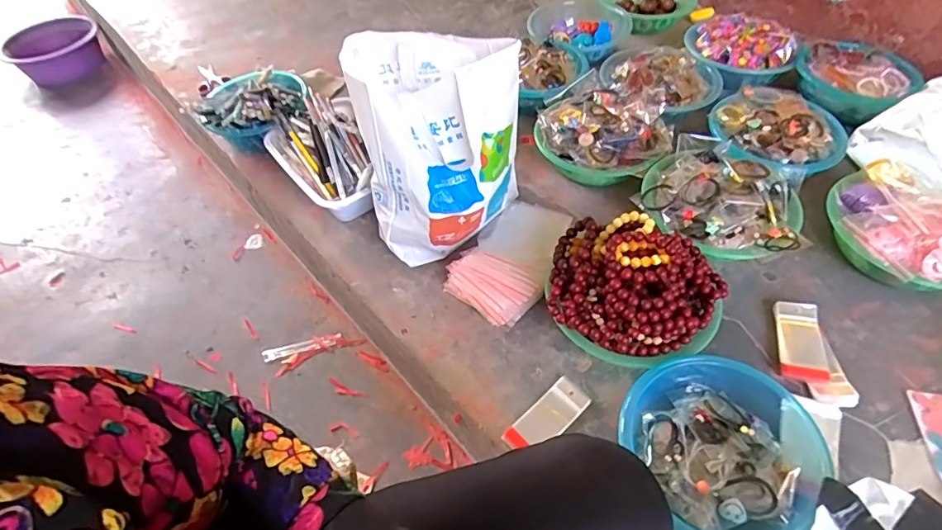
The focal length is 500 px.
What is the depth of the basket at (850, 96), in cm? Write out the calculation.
Edge pixels: (796, 84), (924, 84)
Physical span ~ 26.1 cm
Apparent span = 924 - 796 = 128 px
Depth = focal length * physical span / apparent span = 500 * 26.1 / 128 = 102.0 cm
